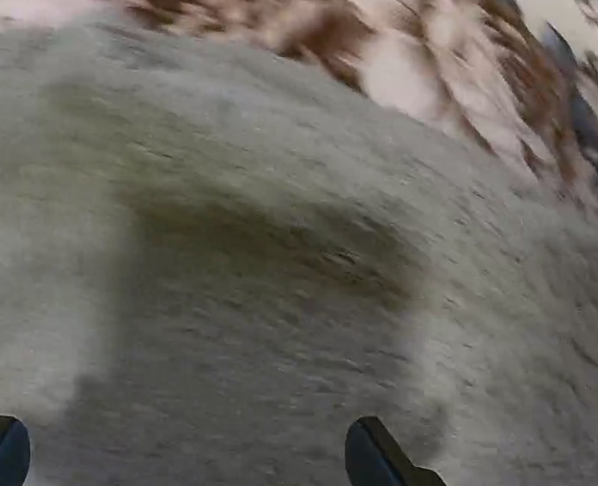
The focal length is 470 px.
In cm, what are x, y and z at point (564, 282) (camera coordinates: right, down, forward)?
(14.3, 1.6, 21.7)

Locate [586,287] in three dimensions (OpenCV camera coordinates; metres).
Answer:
(0.162, 0.019, 0.222)

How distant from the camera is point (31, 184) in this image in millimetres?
153

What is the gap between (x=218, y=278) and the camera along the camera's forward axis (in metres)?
0.16

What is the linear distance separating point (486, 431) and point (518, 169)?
14.3 cm

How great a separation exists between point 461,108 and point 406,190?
3.40 inches

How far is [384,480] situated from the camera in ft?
0.30

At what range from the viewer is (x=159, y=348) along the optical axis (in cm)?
15.3

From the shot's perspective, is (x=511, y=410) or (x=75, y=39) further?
(x=511, y=410)

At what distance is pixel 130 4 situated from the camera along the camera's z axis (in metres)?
0.21

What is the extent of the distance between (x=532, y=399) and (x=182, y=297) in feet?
0.56

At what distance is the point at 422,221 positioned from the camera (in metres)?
0.19

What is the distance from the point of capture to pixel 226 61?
0.18 m

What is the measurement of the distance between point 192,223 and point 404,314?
90mm

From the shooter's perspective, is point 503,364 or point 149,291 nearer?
point 149,291

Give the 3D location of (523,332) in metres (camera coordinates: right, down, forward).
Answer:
(0.109, 0.038, 0.201)

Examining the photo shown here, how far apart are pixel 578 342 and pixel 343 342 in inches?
5.58

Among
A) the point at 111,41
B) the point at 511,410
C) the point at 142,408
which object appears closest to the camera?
the point at 142,408

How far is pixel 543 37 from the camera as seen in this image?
11.47 inches

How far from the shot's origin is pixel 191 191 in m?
0.17

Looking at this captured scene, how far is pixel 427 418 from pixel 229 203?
11.6 centimetres

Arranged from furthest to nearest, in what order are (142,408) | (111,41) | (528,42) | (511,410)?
1. (528,42)
2. (511,410)
3. (111,41)
4. (142,408)

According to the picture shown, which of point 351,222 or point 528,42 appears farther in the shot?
point 528,42
